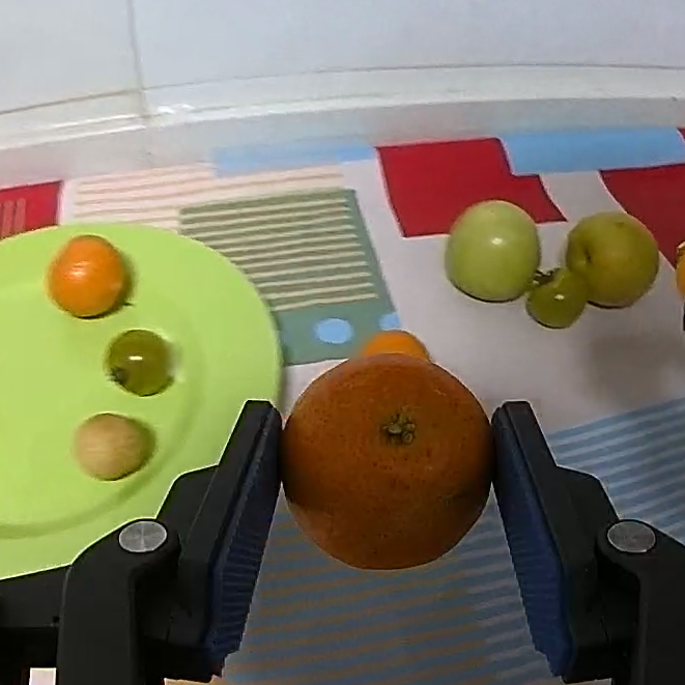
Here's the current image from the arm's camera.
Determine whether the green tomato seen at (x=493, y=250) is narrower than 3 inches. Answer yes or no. Yes.
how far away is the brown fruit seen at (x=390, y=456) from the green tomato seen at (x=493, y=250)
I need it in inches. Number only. 8.3
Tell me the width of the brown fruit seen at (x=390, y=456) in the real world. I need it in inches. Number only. 1.5
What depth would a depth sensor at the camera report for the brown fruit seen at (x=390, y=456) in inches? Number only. 4.0
